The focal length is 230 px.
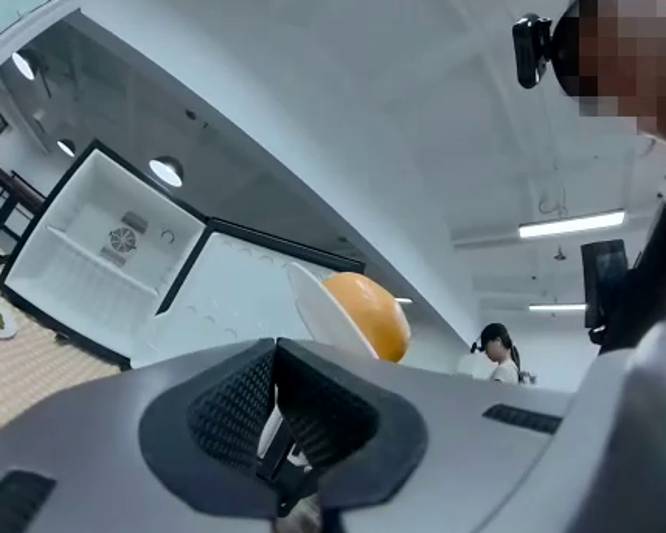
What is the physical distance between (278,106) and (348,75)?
1.00 m

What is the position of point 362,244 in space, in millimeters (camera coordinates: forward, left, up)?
(2391, -297, 212)

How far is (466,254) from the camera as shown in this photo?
3935 millimetres

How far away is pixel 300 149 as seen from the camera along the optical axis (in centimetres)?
175.1

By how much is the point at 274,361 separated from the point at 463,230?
13.682ft

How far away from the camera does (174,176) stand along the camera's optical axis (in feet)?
7.54

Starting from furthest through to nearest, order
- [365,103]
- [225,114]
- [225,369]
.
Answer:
[365,103]
[225,114]
[225,369]

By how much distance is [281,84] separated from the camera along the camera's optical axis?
1.61 m

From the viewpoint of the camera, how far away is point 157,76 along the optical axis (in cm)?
96.6

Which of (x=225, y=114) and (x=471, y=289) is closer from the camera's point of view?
(x=225, y=114)

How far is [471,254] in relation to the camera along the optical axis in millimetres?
3888

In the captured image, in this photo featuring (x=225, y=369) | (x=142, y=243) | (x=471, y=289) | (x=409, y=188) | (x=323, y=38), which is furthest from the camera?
(x=471, y=289)

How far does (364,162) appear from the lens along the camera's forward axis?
232.8cm

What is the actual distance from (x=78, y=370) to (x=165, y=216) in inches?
19.71

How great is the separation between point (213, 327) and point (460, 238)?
4.16 meters

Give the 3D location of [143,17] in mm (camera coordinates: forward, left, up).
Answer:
(703, 1231, 1745)

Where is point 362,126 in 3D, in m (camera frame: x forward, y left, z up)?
(2.308, -0.386, 1.487)

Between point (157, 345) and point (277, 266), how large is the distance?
316mm

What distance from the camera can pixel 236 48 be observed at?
50.25 inches

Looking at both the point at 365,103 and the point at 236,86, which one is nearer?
the point at 236,86

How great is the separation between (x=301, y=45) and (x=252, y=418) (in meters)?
2.71

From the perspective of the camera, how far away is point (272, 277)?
490 mm

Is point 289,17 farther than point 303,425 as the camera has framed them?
Yes
